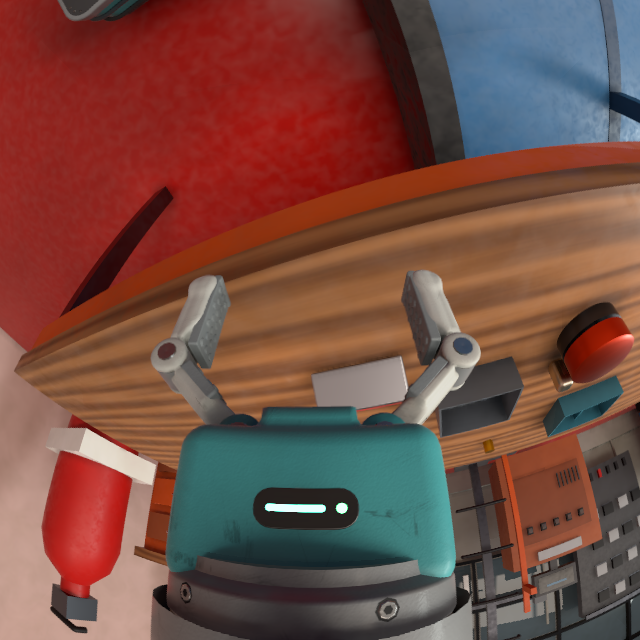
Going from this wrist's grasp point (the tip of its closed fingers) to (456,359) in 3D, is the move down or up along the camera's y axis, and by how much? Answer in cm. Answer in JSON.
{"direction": "down", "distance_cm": 2.5}

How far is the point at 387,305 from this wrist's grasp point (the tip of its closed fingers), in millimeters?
188

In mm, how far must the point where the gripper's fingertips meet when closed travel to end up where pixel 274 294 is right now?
170

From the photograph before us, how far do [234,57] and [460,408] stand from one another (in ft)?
3.585

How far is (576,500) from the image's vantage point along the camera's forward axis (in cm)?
236.9

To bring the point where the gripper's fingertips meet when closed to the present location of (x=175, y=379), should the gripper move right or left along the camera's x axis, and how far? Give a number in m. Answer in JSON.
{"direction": "left", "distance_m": 0.042}

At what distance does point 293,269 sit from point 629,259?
398 millimetres

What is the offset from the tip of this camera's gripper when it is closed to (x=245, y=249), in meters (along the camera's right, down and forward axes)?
(-0.079, -0.063, 0.203)

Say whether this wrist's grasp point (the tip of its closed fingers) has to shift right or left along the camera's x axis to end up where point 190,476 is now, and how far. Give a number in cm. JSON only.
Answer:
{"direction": "left", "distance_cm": 2.3}

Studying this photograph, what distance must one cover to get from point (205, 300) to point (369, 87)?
993 millimetres

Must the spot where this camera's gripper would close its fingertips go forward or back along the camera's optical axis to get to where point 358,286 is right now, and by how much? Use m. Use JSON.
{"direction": "forward", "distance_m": 0.158}

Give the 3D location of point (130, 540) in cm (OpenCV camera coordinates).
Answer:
(-201.8, 234.9, 224.0)

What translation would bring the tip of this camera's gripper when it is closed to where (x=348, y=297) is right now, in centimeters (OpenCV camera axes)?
(2.9, -0.7, 16.8)

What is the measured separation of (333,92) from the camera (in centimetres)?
77.8

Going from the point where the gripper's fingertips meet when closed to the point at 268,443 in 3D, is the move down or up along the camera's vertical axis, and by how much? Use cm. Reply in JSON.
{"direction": "down", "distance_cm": 3.8}

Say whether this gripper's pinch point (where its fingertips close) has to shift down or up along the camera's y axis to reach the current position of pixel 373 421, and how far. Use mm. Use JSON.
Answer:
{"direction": "down", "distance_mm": 39}

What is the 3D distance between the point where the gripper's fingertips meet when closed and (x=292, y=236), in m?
0.177

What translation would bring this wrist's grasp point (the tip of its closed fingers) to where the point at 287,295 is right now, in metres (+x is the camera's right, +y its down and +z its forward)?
(-0.028, -0.009, 0.166)

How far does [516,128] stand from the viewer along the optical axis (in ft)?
1.974

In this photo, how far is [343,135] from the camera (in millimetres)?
889
